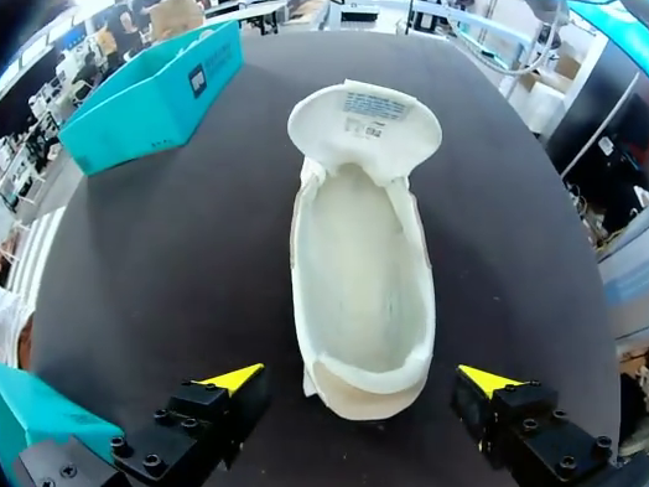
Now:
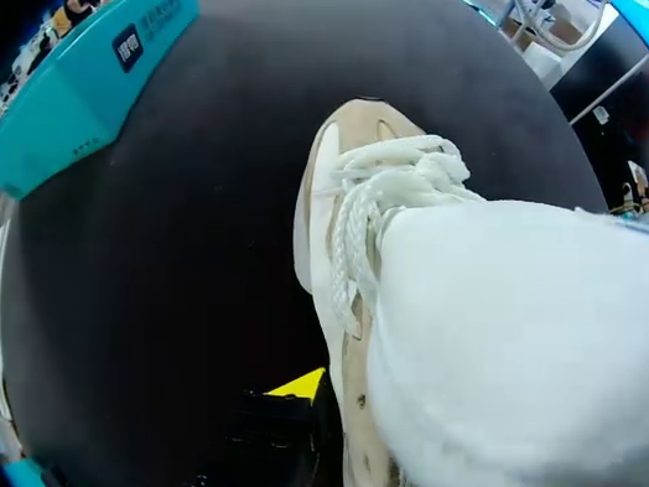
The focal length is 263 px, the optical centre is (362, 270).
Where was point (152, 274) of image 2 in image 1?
[208, 216]
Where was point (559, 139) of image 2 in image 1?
[519, 149]
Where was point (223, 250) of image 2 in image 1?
[257, 205]
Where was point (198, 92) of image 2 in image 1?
[247, 119]
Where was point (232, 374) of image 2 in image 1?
[246, 272]
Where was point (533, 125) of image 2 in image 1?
[492, 140]
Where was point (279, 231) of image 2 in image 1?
[292, 196]
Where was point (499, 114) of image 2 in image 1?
[459, 133]
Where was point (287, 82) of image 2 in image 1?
hidden
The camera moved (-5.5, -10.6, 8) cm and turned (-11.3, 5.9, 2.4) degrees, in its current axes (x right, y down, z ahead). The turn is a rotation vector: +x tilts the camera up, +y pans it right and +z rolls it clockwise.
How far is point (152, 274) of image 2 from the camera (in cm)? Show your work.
Match in image 1: (208, 216)
Lens distortion: too large to triangulate
Depth by eye ≈ 14.6 cm
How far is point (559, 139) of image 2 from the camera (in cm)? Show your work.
Match in image 1: (519, 149)
Lens distortion: too large to triangulate
Depth by eye ≈ 26.5 cm
